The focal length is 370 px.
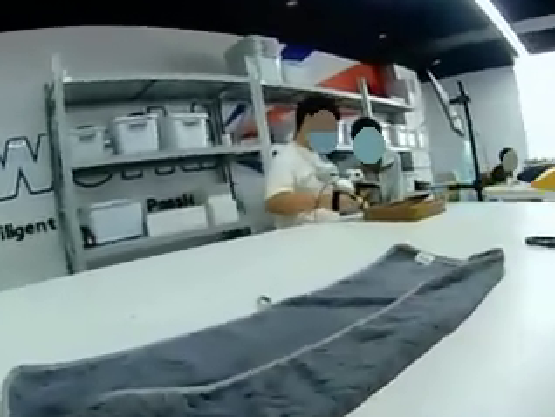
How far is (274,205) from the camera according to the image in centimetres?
173.8

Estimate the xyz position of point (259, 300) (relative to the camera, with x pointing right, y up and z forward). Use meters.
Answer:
(-0.026, -0.136, 0.538)

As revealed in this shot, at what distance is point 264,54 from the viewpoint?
305.6 centimetres

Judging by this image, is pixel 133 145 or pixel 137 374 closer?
pixel 137 374

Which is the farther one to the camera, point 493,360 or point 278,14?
point 278,14

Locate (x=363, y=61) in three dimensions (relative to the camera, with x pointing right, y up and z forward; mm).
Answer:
(1319, 2134, 5015)

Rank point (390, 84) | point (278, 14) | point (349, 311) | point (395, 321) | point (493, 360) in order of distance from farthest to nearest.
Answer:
1. point (390, 84)
2. point (278, 14)
3. point (349, 311)
4. point (395, 321)
5. point (493, 360)

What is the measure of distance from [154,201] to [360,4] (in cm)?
292.9

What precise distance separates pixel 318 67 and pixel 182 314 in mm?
4462

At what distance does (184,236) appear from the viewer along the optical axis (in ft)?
8.337

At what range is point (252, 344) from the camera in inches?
15.02

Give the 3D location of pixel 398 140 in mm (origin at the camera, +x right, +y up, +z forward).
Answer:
(1447, 823, 4180)

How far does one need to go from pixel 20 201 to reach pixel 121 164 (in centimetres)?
86.0

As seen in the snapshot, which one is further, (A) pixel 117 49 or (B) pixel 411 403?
(A) pixel 117 49

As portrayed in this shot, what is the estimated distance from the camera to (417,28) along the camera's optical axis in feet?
13.613

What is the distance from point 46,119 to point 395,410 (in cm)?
293.1

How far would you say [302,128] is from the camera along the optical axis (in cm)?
190.0

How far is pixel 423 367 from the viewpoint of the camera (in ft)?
0.992

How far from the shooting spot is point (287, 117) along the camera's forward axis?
3746 millimetres

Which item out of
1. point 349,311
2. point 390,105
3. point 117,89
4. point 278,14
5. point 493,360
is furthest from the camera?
point 390,105

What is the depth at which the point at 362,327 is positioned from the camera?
14.95 inches

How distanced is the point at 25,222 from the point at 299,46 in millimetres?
3523

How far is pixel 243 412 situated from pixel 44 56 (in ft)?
10.187
